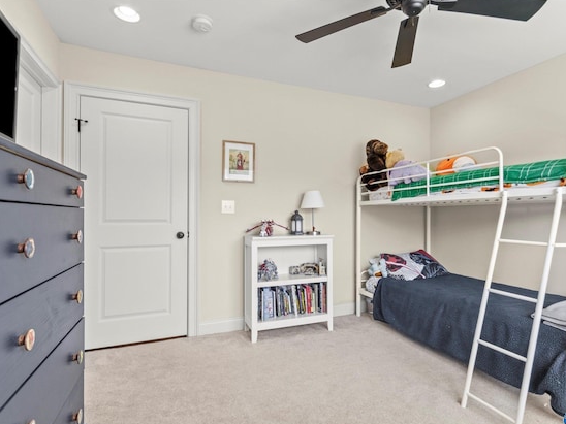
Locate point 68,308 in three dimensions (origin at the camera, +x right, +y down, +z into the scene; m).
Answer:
(-0.77, 0.35, 1.21)

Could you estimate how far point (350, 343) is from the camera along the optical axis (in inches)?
105

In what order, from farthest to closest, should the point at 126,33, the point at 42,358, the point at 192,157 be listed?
the point at 192,157, the point at 126,33, the point at 42,358

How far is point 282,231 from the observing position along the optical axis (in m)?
3.17

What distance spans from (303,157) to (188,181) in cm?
114

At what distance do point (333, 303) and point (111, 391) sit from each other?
204 centimetres

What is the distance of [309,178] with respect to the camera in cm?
332

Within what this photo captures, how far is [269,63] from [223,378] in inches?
96.3

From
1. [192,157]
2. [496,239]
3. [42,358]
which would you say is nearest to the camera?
[42,358]

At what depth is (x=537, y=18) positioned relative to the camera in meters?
2.08

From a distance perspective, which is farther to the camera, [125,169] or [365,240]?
[365,240]

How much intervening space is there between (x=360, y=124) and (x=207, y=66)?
5.48 feet

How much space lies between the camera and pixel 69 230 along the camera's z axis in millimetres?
1213

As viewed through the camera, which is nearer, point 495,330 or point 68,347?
point 68,347

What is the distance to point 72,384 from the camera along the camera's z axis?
124 centimetres

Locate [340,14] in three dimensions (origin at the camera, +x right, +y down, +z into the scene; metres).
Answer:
(0.37, -1.27, 2.10)

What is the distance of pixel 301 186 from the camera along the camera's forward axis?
10.8 ft

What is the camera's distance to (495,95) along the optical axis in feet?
10.1

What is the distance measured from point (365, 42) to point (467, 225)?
2.15 meters

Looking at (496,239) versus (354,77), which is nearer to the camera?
(496,239)

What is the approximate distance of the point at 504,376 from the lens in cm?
191

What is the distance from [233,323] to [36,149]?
6.69ft

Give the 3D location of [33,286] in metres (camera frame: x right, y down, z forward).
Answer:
(-0.67, 0.20, 0.91)
